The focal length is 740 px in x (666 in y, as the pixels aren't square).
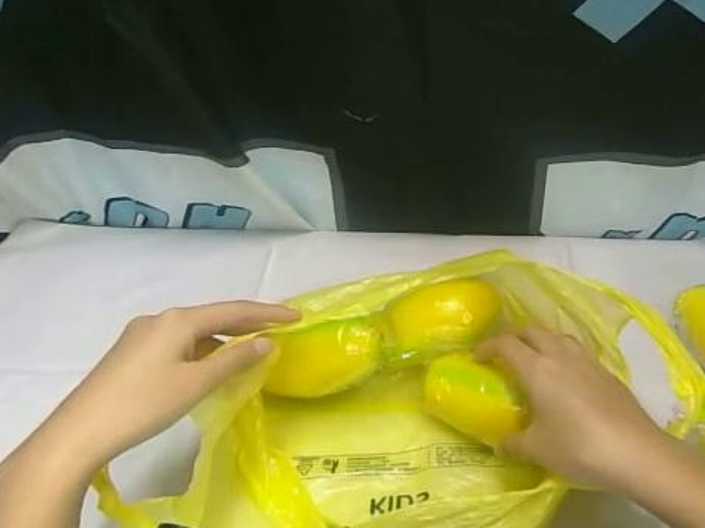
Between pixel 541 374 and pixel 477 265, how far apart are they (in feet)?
0.282

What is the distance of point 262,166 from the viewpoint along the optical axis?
68.5cm

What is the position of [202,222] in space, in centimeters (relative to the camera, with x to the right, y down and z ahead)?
(-14.7, -4.8, 76.1)

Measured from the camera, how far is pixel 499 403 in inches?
20.28

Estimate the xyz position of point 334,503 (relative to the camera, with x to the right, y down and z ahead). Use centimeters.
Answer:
(-1.0, 17.5, 53.6)

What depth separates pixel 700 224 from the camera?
0.689 m

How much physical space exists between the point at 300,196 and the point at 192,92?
17.2cm

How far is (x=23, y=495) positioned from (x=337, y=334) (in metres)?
0.216

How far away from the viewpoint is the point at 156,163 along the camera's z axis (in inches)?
27.39

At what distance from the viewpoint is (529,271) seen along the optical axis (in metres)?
0.496

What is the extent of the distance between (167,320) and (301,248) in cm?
31.1

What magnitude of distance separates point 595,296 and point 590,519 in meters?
0.166

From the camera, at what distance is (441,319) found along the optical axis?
57.2cm

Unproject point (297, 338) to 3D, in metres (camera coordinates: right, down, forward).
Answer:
(-0.037, 0.056, 0.543)

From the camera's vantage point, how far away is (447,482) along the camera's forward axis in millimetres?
533

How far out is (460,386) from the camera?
0.531m

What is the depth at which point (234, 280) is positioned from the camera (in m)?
0.712
